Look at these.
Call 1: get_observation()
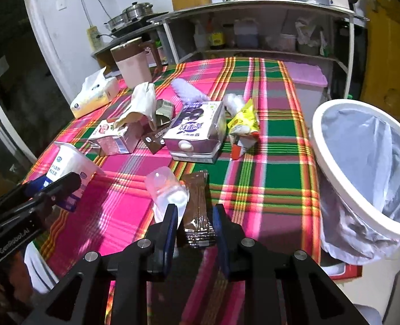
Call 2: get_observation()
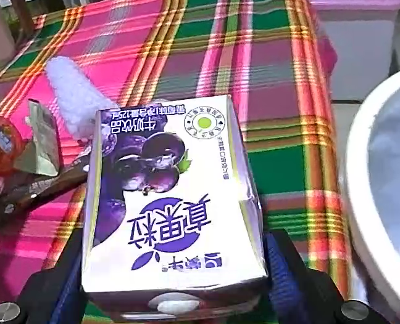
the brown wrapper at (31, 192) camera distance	0.229 m.
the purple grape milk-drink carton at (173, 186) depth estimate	0.114 m.
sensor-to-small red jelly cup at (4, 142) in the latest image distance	0.255 m.
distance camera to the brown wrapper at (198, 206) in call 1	0.117 m.
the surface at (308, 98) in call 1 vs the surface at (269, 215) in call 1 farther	The surface at (308, 98) in call 1.
